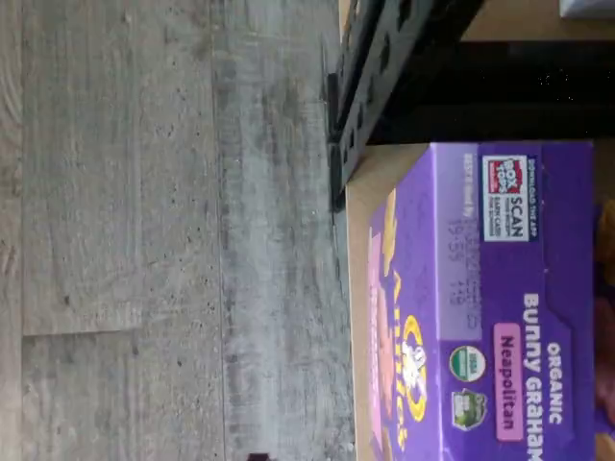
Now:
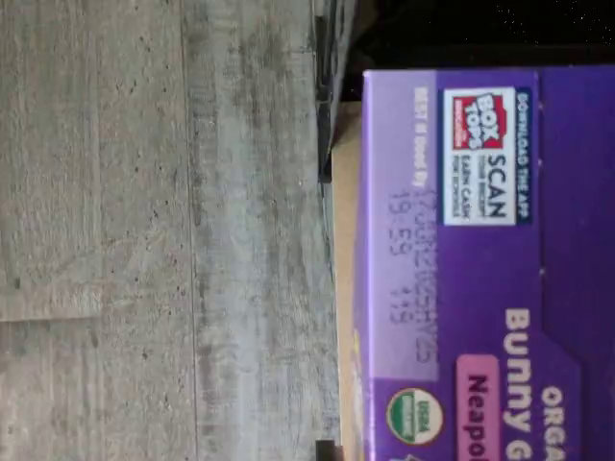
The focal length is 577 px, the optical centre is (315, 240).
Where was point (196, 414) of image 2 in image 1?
[224, 414]
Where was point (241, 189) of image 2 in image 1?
[263, 218]
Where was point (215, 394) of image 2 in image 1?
[241, 397]
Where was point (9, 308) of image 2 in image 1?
[58, 323]
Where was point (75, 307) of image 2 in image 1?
[118, 321]
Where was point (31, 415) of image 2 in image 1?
[77, 417]
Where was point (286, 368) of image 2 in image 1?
[303, 373]
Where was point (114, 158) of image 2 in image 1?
[154, 192]
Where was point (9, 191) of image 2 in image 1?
[60, 220]
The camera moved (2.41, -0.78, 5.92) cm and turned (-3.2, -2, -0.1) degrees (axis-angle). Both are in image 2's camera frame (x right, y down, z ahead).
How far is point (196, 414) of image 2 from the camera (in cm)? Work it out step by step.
Match in image 1: (224, 414)
Lens distortion: small
Corrected for the turn = (224, 414) rotated by (3.2, 2, 0.1) degrees = (245, 379)
Shift in x = 245 - 196 = 49 px
Pixels from centre = 245 - 315 = -70 px
Depth = (focal length * move right - pixels from centre * move ahead) / shift = (577 * 2.41 - (-70) * 5.92) / 49 = (1390.57 - (-414.4)) / 49 = 1804.97 / 49 = 36.8 cm
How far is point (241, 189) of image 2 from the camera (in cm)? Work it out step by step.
Match in image 1: (263, 218)
Lens distortion: small
Corrected for the turn = (263, 218) rotated by (3.2, 2, 0.1) degrees = (283, 186)
Shift in x = 283 - 241 = 42 px
Pixels from centre = 283 - 315 = -32 px
Depth = (focal length * move right - pixels from centre * move ahead) / shift = (577 * 2.41 - (-32) * 5.92) / 42 = (1390.57 - (-189.44)) / 42 = 1580.01 / 42 = 37.6 cm
